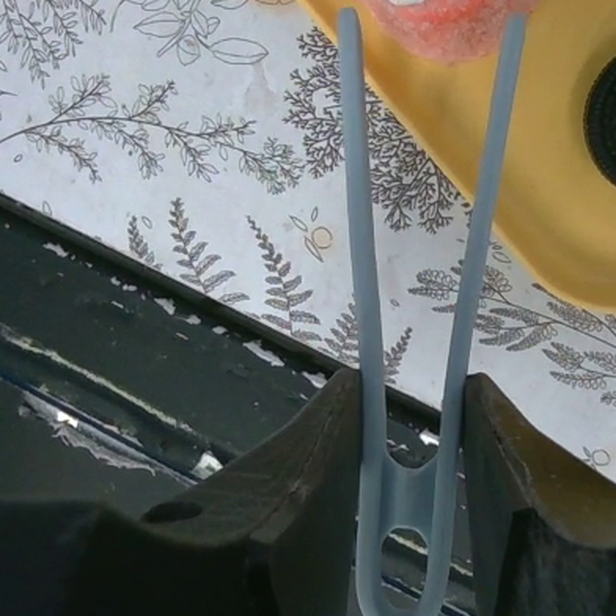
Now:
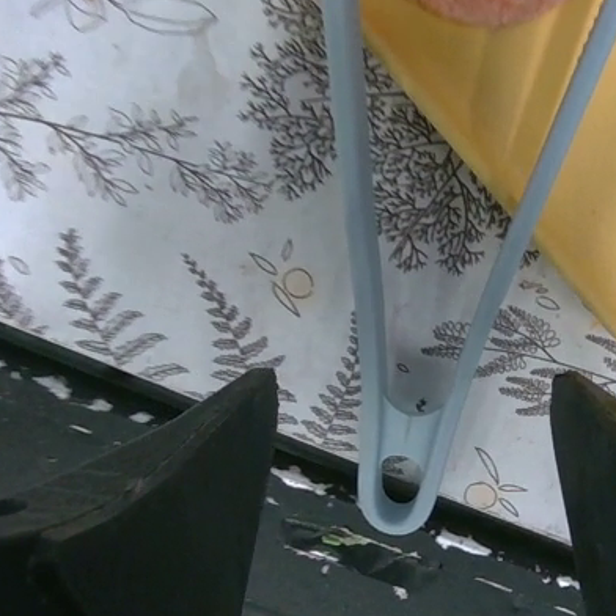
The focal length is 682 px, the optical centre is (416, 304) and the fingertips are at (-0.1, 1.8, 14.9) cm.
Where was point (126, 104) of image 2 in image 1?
[212, 113]
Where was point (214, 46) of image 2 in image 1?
[267, 71]
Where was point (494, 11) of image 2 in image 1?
[439, 53]
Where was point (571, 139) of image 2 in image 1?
[501, 153]
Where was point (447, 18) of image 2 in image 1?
[413, 54]
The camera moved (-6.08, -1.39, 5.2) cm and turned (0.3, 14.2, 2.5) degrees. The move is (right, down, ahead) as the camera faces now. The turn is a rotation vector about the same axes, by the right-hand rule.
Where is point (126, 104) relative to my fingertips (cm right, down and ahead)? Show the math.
In image 1: (212, 113)
Lens distortion: small
With the camera's turn undone = (212, 113) rotated by (-0.3, -14.2, -2.5) degrees = (0, 109)
Disparity in x = 0 - 126 = -126 px
Pixels from centre = 0 - 416 = -416 px
Depth = (focal length * move right - pixels from centre * move ahead) / disparity = (682 * (-6.08) - (-416) * 5.2) / (-126) = (-4146.56 - (-2163.2)) / (-126) = -1983.36 / (-126) = 15.7 cm
Right of the camera = (x - centre x) * depth / focal length = (126 - 416) * 15.7 / 682 = -6.7 cm
Down from the camera = (y - centre y) * depth / focal length = (104 - 304) * 15.7 / 682 = -4.6 cm
Offset = (right, down, depth) - fingertips = (-6.7, -4.6, 15.7) - (-0.1, 1.8, 14.9) = (-6.6, -6.4, 0.8) cm
Would the fingertips close on that exact spot? no
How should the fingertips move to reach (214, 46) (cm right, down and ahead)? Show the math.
In image 1: (267, 71)
Lens distortion: small
With the camera's turn undone = (267, 71) rotated by (-0.3, -14.2, -2.5) degrees = (65, 65)
Disparity in x = 65 - 214 = -149 px
Pixels from centre = 65 - 416 = -351 px
Depth = (focal length * move right - pixels from centre * move ahead) / disparity = (682 * (-6.08) - (-351) * 5.2) / (-149) = (-4146.56 - (-1825.2)) / (-149) = -2321.36 / (-149) = 15.6 cm
Right of the camera = (x - centre x) * depth / focal length = (214 - 416) * 15.6 / 682 = -4.6 cm
Down from the camera = (y - centre y) * depth / focal length = (46 - 304) * 15.6 / 682 = -5.9 cm
Offset = (right, down, depth) - fingertips = (-4.6, -5.9, 15.6) - (-0.1, 1.8, 14.9) = (-4.5, -7.7, 0.7) cm
Would the fingertips close on that exact spot? no
